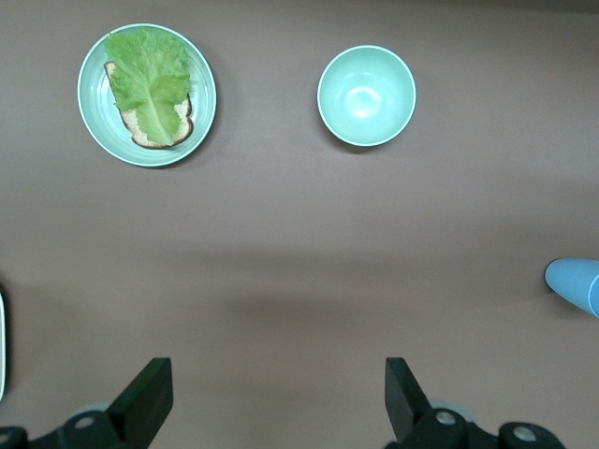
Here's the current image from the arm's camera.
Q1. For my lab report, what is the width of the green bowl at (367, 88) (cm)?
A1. approx. 13.5 cm

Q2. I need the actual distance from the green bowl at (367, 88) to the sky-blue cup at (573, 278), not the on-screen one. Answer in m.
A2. approx. 0.396 m

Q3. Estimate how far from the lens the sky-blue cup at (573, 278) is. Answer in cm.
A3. approx. 50.0 cm

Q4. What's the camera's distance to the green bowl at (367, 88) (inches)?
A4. approx. 21.1 in

